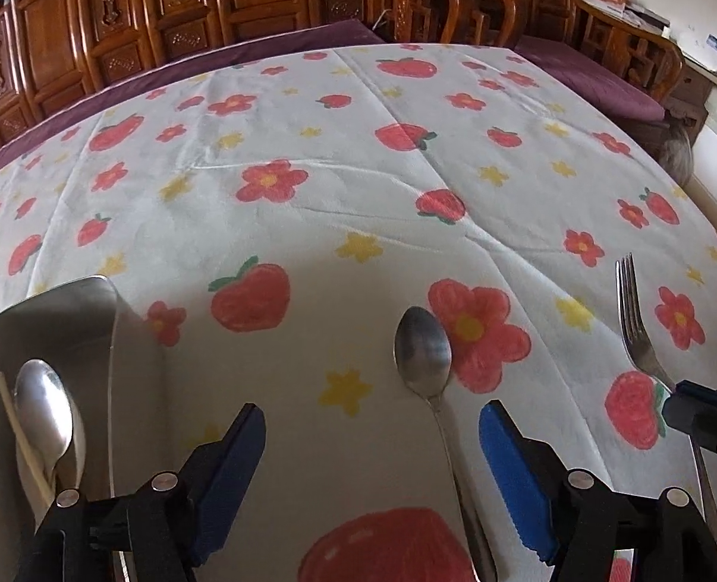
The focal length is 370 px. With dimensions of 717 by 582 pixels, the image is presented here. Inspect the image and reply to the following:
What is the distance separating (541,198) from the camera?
0.859 feet

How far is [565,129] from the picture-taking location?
1.114ft

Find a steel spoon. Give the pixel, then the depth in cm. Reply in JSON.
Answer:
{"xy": [425, 353], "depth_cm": 17.5}

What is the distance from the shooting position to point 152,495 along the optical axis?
0.064 meters

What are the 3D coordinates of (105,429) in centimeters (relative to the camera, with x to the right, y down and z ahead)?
(-14.3, 7.4, 15.8)

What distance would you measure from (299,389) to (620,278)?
166mm

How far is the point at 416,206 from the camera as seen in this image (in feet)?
0.824

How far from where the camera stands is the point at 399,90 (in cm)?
36.7

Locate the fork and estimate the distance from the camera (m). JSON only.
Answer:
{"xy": [633, 320], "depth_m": 0.137}

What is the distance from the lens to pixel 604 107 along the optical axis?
0.667m

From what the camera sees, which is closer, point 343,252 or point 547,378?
point 547,378

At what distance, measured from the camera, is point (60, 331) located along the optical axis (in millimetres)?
167

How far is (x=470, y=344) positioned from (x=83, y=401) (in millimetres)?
230

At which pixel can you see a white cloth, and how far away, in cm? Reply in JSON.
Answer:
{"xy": [315, 160], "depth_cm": 28.5}

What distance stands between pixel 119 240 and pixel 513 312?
286 mm

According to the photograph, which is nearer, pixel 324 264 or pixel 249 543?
pixel 249 543

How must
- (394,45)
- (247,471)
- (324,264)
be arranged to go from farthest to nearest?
(394,45) > (324,264) > (247,471)

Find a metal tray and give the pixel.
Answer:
[47, 305]

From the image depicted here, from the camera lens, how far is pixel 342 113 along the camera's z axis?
333mm

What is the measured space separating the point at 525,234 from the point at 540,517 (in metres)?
0.211

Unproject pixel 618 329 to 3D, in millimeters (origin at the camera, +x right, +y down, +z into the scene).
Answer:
(168, 22, 192)
